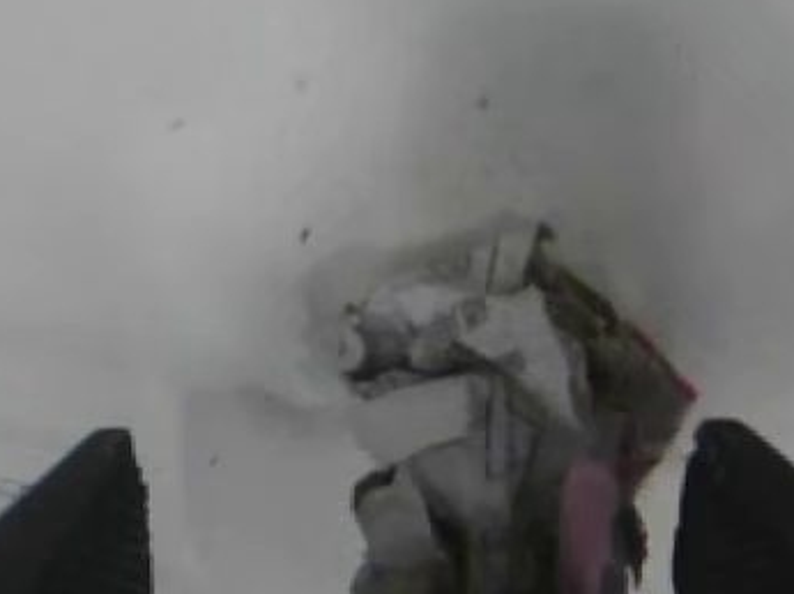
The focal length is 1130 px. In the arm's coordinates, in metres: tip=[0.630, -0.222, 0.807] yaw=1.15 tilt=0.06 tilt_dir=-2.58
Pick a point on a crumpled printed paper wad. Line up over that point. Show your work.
Crumpled printed paper wad: pixel (493, 484)
Spot straight below the gripper: (405, 457)
Error right in the picture ≈ 0.009 m
Error up in the picture ≈ 0.007 m, after correcting for the viewing angle (in raw pixels, the point is below the landing spot)
Picture right, in the arm's axes = (cos(yaw), sin(yaw)) = (cos(1.15), sin(1.15)) = (0.408, 0.913)
Picture up, in the arm's axes = (-sin(yaw), cos(yaw)) = (-0.913, 0.408)
Move = error right × picture right + error up × picture up = 0.009 × (0.408, 0.913) + 0.007 × (-0.913, 0.408) = (-0.003, 0.011) m
New position = tip + move = (0.630, -0.222) + (-0.003, 0.011) = (0.627, -0.211) m
Length of the move = √((-0.003)² + 0.011²) = 0.011 m
Lined up already (within 0.02 m)? 0.011 < 0.02, so yes
